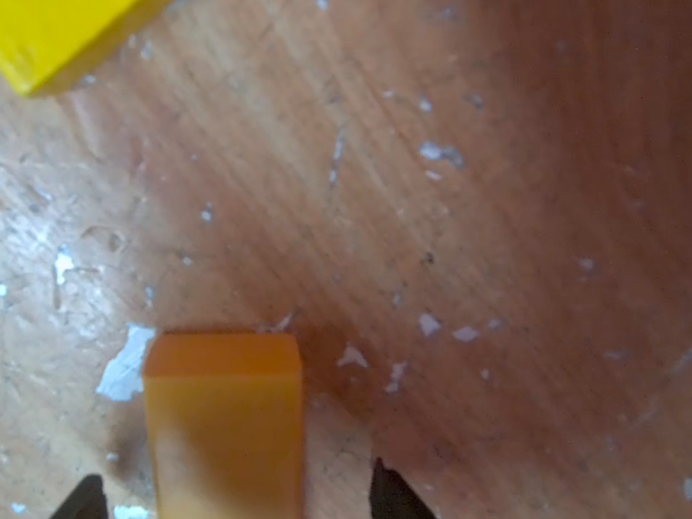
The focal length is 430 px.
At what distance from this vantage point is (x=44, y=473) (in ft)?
0.294

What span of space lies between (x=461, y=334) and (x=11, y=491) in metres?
0.110

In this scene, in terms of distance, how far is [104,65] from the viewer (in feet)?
0.221

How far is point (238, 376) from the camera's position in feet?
0.242

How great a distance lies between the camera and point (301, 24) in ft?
0.241

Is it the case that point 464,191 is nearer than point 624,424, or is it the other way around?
point 464,191

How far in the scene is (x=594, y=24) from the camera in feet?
0.279

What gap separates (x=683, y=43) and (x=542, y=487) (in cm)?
8.9

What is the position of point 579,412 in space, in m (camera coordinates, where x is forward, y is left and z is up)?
(0.111, -0.049, -0.031)

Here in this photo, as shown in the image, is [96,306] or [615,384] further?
[615,384]

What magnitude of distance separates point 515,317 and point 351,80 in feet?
0.185

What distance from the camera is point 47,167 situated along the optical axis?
0.070 meters

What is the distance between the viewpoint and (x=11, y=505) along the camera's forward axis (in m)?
0.091

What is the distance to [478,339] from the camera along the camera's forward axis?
10.0cm

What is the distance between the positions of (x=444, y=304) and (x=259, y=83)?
0.180 feet

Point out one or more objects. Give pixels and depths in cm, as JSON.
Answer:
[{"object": "small orange block", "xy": [226, 476], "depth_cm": 8.0}]

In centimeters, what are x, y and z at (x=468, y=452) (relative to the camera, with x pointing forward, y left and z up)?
(10.9, -2.6, -4.1)
